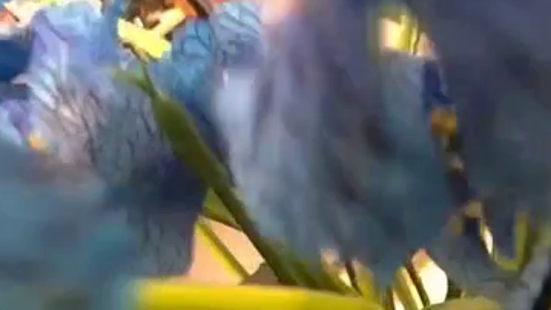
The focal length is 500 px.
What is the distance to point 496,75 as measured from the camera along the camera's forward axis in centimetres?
5.8

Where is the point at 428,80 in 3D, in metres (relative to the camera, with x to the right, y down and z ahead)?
(0.020, -0.010, 0.063)

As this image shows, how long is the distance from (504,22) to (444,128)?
0.015 meters

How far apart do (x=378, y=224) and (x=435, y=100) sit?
0.065ft

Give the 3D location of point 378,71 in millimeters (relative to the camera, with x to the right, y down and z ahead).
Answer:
(13, -11, 64)

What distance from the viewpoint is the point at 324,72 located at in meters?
0.065

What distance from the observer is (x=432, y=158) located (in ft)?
0.217

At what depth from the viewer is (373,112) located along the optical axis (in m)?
0.066

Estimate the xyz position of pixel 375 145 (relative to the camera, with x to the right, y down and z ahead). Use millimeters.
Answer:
(14, -1, 67)

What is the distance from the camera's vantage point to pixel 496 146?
6.2 centimetres

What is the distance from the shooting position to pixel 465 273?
0.072m

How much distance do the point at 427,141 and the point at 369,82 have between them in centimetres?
1.1

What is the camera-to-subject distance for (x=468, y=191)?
0.066m

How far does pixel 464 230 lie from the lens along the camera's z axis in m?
0.070

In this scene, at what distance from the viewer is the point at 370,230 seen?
72 mm

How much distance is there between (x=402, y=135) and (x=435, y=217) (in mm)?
13

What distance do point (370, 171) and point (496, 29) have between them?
2.4cm
